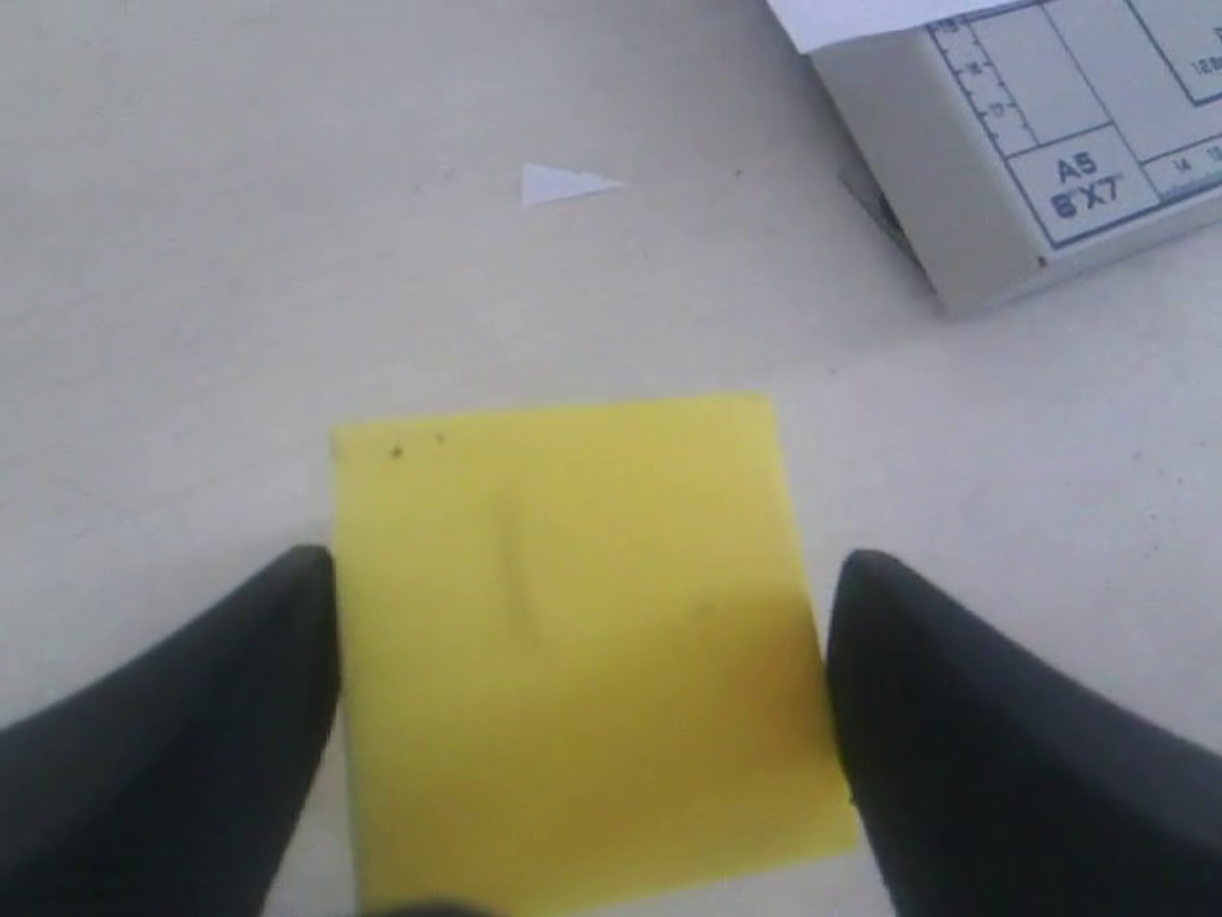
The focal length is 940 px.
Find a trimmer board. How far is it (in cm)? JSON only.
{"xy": [991, 191], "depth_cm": 17.5}
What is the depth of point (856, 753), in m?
0.12
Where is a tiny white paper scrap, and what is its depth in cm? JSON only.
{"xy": [566, 184], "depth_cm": 19.7}
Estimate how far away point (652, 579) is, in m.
0.12
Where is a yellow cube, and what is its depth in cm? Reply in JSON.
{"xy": [573, 631], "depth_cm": 11.5}
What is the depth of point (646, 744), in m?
0.11
